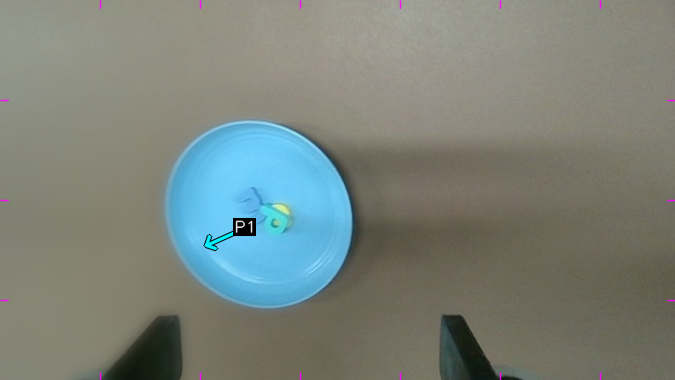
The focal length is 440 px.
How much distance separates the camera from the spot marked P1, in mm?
474 mm.

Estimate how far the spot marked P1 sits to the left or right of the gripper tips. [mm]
134 mm left.

